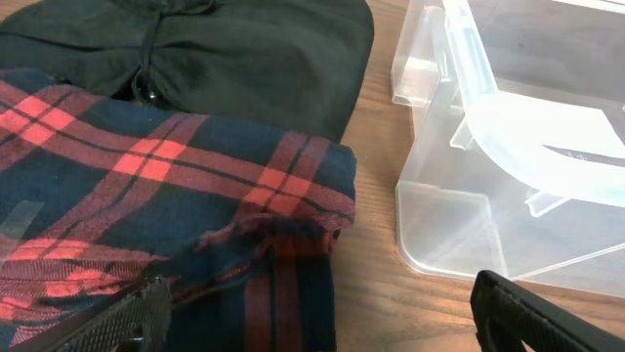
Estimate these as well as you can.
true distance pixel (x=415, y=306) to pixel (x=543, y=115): 26.2 centimeters
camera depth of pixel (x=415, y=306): 20.2 centimeters
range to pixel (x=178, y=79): 23.5 centimeters
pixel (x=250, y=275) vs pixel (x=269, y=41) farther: pixel (x=269, y=41)
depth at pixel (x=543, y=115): 33.0 centimeters
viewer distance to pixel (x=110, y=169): 18.5 centimeters
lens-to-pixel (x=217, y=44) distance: 25.0 centimeters
